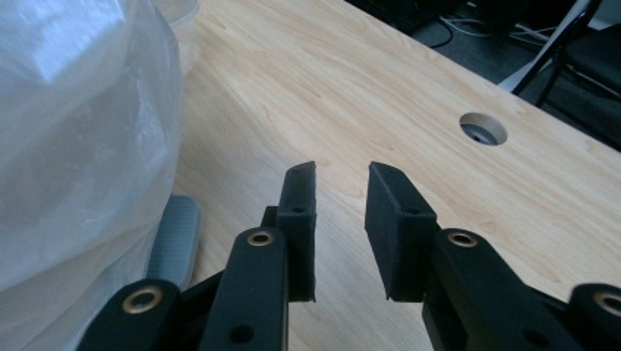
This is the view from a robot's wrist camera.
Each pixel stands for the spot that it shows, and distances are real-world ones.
### Could you work out the distance between the spot at (507, 38) and the spot at (186, 236)? Round it. Tell me briefly.
207 cm

### Could you work out the distance between the spot at (350, 280) and the spot at (397, 177)? Round it. Tell me briefly.
15 cm

### Could you work out the distance between the spot at (563, 66) and the spot at (359, 164)? Round it. Tell me briefly.
88 cm

